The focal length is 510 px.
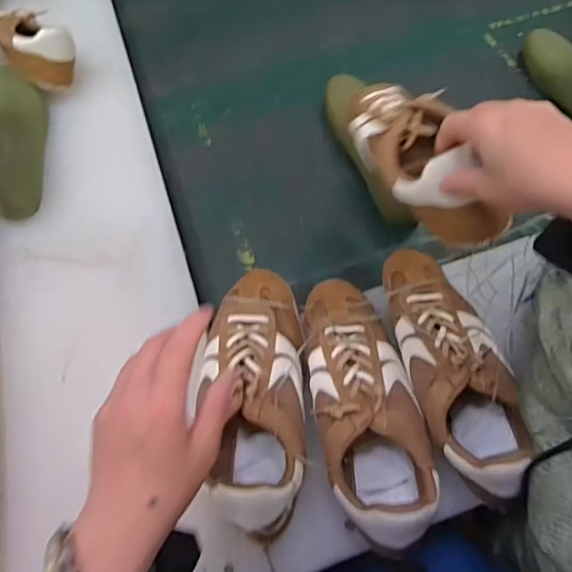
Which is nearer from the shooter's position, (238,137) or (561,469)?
(561,469)

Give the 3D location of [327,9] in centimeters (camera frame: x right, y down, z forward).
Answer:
(7.9, -52.3, 92.7)

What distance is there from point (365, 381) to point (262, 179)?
0.373 metres

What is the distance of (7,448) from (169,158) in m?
0.442

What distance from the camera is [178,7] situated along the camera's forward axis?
3.097 feet

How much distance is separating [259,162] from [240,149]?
4.1 centimetres

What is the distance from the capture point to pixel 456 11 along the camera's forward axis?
2.969 feet

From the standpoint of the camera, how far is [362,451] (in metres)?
0.539

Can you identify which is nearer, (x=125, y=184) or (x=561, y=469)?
(x=561, y=469)

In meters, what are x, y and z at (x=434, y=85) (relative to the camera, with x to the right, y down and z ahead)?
(0.253, -0.344, 0.852)

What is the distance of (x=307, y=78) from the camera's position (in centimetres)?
86.1

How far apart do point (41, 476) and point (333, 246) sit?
427 mm

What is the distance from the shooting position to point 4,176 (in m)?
0.627

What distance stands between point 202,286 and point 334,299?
7.48 inches

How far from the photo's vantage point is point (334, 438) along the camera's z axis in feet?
1.587

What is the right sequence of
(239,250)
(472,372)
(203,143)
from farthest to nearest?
1. (203,143)
2. (239,250)
3. (472,372)

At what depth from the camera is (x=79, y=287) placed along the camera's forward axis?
0.647 m

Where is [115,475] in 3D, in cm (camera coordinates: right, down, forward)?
(-9.5, 10.4, 29.6)

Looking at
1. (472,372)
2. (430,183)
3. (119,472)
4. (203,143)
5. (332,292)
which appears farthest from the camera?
(203,143)

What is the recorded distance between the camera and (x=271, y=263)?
69.2cm

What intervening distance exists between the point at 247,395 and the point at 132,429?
8.42 inches

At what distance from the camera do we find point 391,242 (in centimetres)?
67.2

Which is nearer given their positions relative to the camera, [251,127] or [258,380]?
[258,380]
